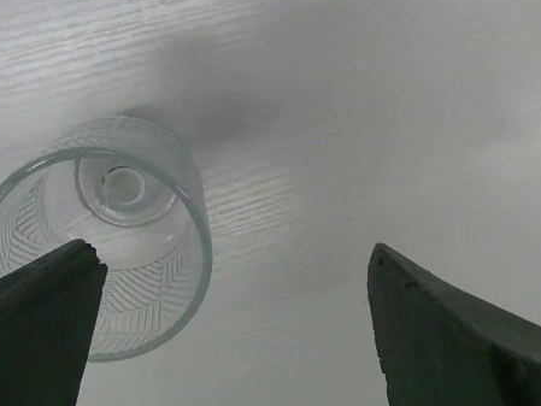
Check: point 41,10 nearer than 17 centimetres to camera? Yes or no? No
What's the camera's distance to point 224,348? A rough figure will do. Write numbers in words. Twenty-nine centimetres
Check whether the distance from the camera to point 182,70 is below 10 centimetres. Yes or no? No
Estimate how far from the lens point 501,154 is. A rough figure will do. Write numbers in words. Twenty-eight centimetres
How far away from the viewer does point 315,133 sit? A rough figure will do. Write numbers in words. Twenty-six centimetres
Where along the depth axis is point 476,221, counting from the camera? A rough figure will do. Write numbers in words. Twenty-nine centimetres
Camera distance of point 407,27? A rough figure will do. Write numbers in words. Twenty-six centimetres
